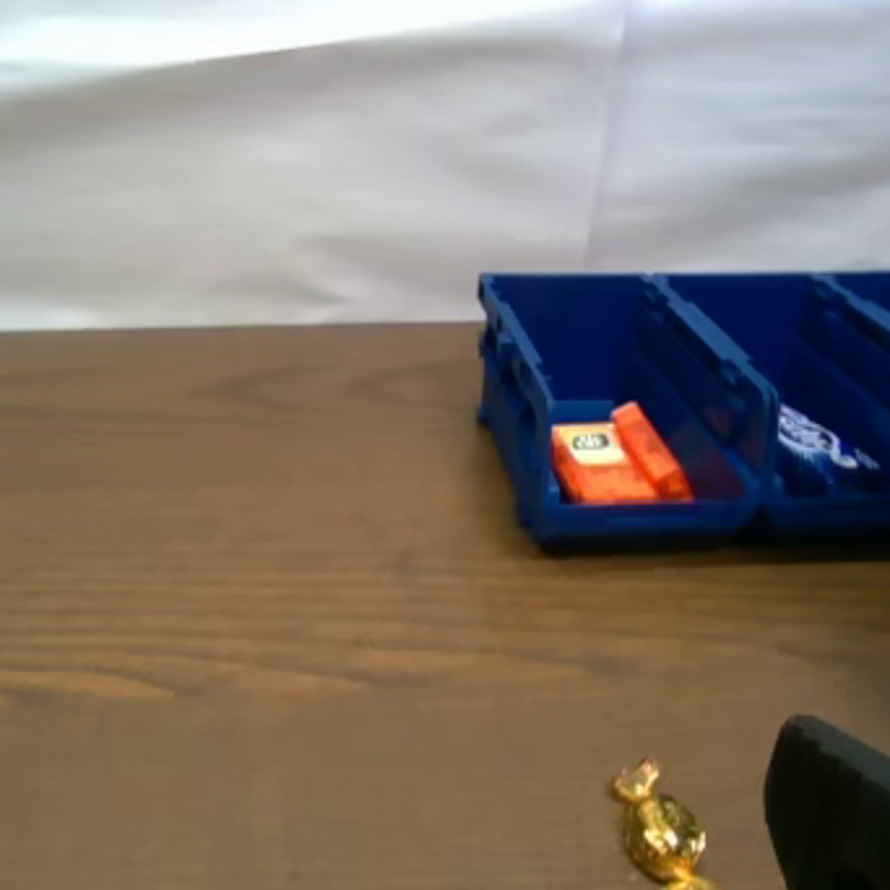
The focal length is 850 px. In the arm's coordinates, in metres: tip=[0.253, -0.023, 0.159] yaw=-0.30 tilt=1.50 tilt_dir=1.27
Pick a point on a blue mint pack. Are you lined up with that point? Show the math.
Blue mint pack: at (821, 441)
Where the gripper would land if lowered vertically: below the picture
Offset right in the picture ≈ 0.220 m
Offset up in the picture ≈ 0.311 m
Picture right, in the arm's axes = (cos(yaw), sin(yaw)) = (cos(-0.30), sin(-0.30)) = (0.955, -0.296)
Picture up, in the arm's axes = (-sin(yaw), cos(yaw)) = (0.296, 0.955)
Move = offset right · picture right + offset up · picture up = 0.220 · (0.955, -0.296) + 0.311 · (0.296, 0.955) = (0.302, 0.232) m
Goal = tip + move = (0.253, -0.023) + (0.302, 0.232) = (0.555, 0.209) m
Length of the move = √(0.302² + 0.232²) = 0.381 m
Lined up (within 0.02 m)? 0.381 ≥ 0.02, so no
